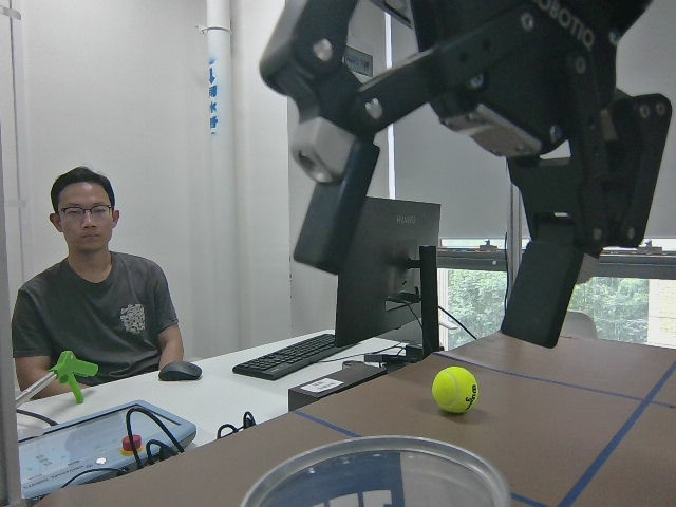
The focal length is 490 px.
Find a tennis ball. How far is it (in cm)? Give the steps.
Location: (454, 386)
Endpoints: (432, 390), (477, 390)
Size in pixels = 477 - 432 = 45 px
Real size ≈ 6.7 cm
Depth = focal length × real size / size in pixels = 490 × 6.7 / 45 = 73.0 cm
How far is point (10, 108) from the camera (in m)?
2.06
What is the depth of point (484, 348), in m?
1.10
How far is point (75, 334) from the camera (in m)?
1.52
